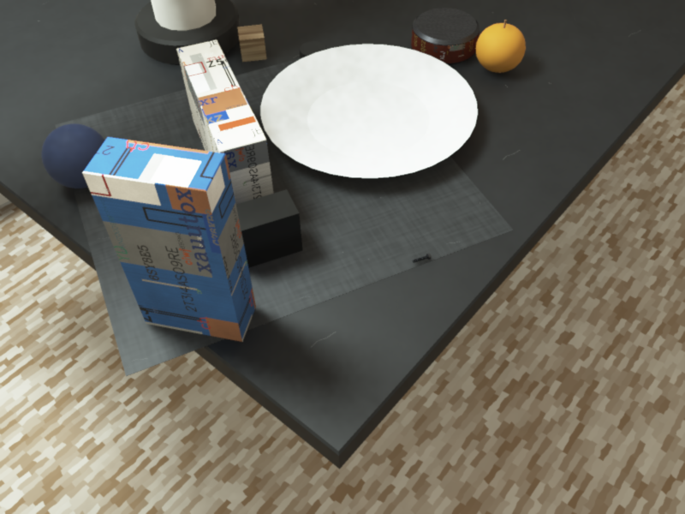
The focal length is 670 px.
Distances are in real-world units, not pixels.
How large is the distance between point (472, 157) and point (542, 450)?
0.770 m

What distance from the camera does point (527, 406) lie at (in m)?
1.349

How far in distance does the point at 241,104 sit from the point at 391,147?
0.181 m

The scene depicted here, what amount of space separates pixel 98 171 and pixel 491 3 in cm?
68.5

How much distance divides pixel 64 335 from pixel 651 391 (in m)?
1.252

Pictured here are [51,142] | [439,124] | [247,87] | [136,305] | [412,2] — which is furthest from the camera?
[412,2]

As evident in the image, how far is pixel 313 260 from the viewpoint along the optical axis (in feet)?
2.116

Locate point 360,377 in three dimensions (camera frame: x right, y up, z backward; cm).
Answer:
(1.5, -10.1, -56.2)

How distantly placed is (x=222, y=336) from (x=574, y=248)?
1.232 metres

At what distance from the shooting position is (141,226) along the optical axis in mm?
493

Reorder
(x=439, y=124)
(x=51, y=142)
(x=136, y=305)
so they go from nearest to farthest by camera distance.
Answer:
(x=136, y=305), (x=51, y=142), (x=439, y=124)

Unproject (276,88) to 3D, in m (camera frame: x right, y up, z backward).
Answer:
(-0.077, 0.199, -0.792)

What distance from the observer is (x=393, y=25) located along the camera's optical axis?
3.004ft

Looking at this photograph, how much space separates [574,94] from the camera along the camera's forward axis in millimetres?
808

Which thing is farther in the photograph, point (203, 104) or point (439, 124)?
point (439, 124)

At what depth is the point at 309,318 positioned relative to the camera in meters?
0.602

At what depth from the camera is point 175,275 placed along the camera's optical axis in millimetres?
531

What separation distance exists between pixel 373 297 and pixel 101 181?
0.863 feet

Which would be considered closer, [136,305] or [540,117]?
[136,305]

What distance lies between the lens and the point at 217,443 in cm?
131.0

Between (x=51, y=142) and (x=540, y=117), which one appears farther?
(x=540, y=117)

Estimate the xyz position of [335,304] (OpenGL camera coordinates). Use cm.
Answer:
(-0.7, -4.3, -61.1)

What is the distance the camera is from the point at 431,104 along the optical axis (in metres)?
0.790
